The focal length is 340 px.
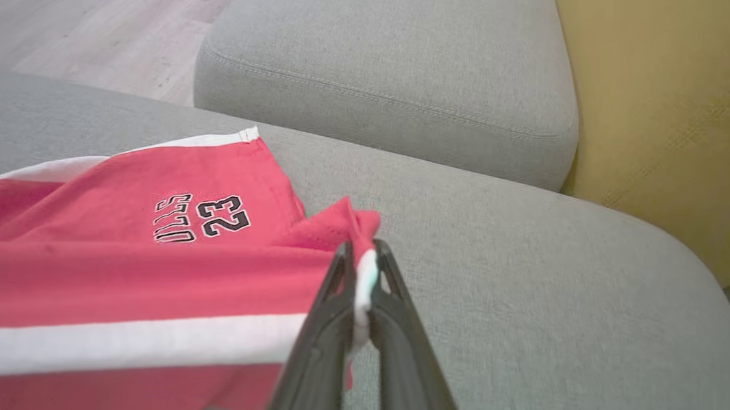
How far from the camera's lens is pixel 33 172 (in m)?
0.225

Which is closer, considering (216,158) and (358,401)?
(358,401)

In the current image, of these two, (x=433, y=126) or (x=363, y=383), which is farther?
(x=433, y=126)

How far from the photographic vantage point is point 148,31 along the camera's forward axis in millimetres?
1029

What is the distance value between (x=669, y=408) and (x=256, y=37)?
0.567 metres

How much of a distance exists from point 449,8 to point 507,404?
1.766 feet

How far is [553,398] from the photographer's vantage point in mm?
211

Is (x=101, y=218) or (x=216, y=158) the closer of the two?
(x=101, y=218)

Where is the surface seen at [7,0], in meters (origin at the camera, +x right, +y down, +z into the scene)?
(-1.182, -0.681, 1.060)

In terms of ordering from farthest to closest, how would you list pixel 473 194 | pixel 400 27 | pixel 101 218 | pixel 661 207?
pixel 400 27
pixel 661 207
pixel 473 194
pixel 101 218

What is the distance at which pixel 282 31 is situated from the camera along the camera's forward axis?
0.466 meters

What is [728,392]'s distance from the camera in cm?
24.0

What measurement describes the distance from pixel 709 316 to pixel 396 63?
421 mm

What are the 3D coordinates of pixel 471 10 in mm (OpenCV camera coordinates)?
(165, -302, 540)

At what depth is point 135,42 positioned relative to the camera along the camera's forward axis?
992 mm

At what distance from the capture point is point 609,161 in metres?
0.442

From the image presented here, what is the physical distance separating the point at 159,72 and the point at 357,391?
103.9 cm

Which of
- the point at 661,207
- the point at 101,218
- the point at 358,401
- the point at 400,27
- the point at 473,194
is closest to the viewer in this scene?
the point at 358,401

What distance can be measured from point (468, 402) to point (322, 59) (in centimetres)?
41.8

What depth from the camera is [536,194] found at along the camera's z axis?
0.338 meters

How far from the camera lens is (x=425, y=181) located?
318mm

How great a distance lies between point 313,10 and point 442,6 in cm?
19.6

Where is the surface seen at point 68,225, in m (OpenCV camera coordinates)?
(-0.192, 0.013, 0.210)
